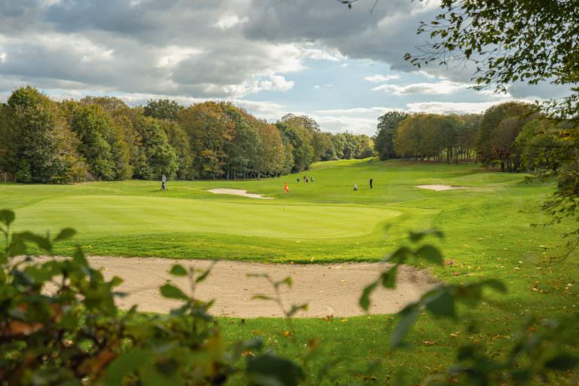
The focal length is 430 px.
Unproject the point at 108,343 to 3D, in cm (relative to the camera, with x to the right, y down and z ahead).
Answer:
(-69, 58, 165)

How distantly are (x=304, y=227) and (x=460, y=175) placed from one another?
61691mm

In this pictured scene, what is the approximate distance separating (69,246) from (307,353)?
16.3 m

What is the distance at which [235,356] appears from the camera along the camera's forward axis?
1092 millimetres

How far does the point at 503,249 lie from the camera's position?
15.2 metres

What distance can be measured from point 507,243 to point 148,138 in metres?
72.8

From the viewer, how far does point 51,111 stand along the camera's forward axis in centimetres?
5875

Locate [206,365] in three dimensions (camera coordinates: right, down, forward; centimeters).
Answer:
(-19, 39, 97)

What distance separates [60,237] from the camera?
5.83 ft

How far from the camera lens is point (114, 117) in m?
78.2

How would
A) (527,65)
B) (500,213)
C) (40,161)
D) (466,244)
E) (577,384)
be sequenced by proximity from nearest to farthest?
(577,384) < (527,65) < (466,244) < (500,213) < (40,161)

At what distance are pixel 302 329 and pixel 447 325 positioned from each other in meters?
2.84

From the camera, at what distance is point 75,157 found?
204 feet

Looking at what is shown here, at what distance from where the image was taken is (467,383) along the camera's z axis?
3.81 ft

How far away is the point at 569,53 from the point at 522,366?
6.68m

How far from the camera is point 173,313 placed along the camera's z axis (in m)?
1.65

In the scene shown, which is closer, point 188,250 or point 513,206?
point 188,250

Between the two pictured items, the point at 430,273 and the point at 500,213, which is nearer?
the point at 430,273

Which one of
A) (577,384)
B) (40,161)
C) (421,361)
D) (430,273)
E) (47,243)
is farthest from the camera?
(40,161)

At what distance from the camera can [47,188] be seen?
156ft

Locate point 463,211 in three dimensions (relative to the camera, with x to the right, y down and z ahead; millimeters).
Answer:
(9949, 1058, 24594)

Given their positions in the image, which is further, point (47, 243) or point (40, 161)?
point (40, 161)

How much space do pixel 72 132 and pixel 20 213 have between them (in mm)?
49631
